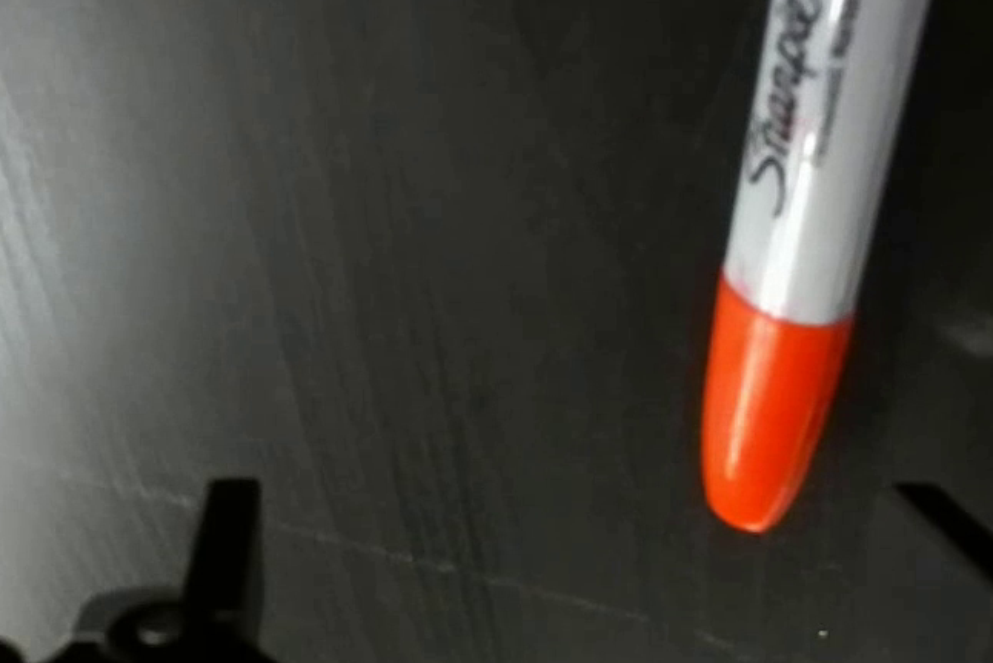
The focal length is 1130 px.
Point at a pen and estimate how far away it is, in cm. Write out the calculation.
Location: (816, 162)
Edges: (741, 163), (883, 196)
Apparent span = sqrt((883 - 741)^2 + (196 - 163)^2) = 146 px
True span: about 2.0 cm
Distance from the camera = focal length * true span / apparent span = 1130 * 2.0 / 146 = 15.5 cm
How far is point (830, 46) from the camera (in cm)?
14.2
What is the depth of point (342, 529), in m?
0.257
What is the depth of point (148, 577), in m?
0.286
